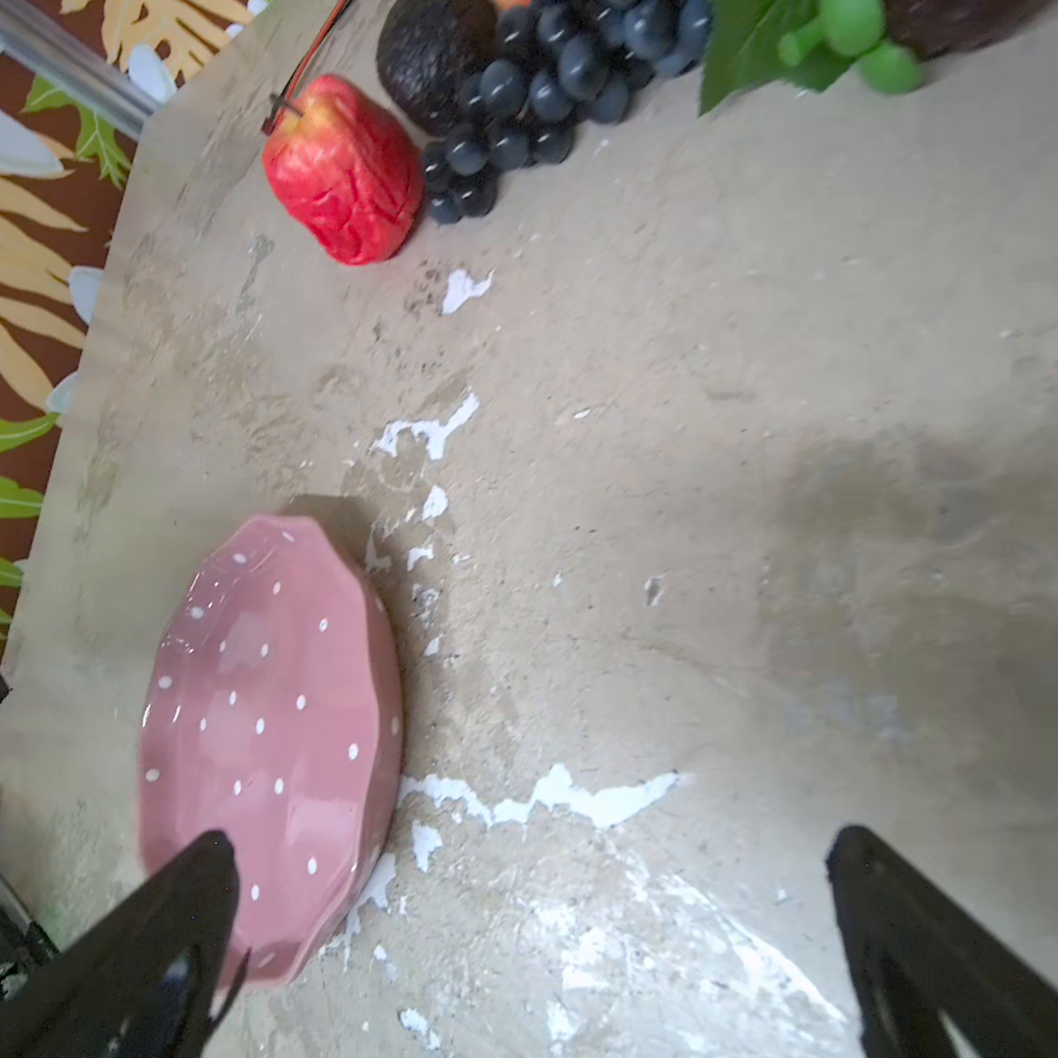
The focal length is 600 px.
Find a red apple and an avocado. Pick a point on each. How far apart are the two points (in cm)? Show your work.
Red apple: pixel (345, 174), depth ≈ 27.0 cm
Avocado: pixel (438, 34), depth ≈ 25.1 cm
Difference in the image plane ≈ 6.3 cm
Depth difference = 27.0 - 25.1 = 1.9 cm
Distance = √(difference in the image plane² + depth difference²) = √(6.3² + 1.9²) = 6.6 cm
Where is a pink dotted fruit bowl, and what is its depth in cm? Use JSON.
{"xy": [274, 692], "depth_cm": 29.3}
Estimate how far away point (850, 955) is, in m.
0.090
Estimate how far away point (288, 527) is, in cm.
28.7
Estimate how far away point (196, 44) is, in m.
0.619
